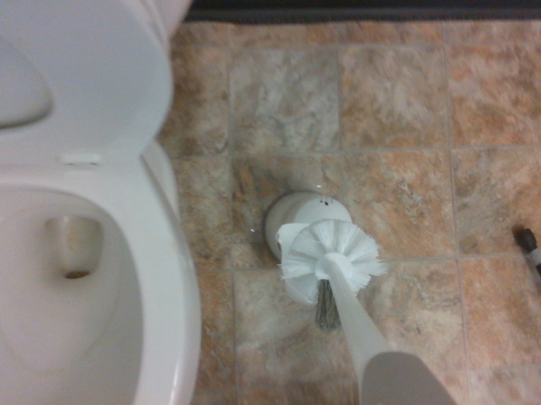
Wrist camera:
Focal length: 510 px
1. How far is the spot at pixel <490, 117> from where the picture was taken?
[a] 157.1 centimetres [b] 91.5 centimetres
b
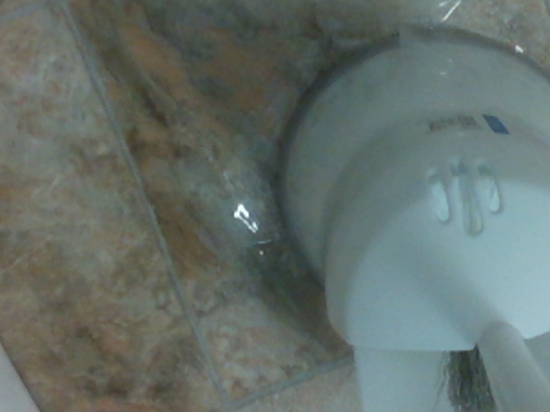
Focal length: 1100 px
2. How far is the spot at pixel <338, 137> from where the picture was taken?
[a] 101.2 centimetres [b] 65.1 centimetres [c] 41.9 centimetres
c
